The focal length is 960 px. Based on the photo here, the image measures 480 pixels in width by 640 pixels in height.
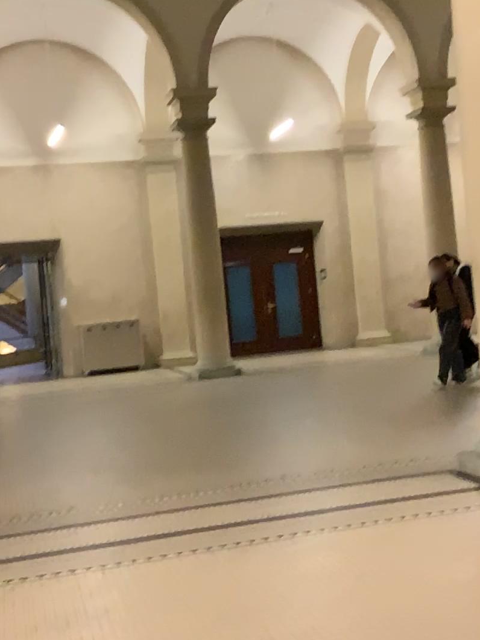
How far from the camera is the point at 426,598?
3986mm

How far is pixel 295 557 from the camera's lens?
4.76 m

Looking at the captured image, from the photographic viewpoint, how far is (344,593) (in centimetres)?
413

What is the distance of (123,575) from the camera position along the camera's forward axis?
4692mm

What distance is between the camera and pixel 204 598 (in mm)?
4234
